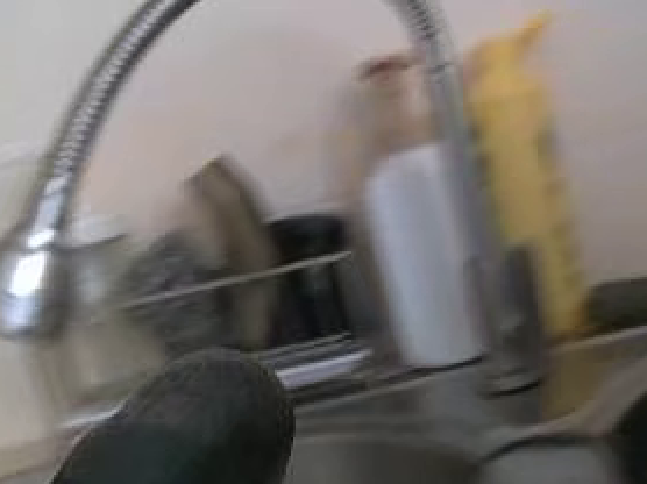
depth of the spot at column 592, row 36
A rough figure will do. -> 0.58 metres
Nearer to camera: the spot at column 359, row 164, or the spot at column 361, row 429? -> the spot at column 361, row 429
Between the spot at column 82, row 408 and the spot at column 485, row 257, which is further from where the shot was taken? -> the spot at column 82, row 408
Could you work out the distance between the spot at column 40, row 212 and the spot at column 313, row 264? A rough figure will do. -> 0.18 metres
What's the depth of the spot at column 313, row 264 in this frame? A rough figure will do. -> 0.55 metres
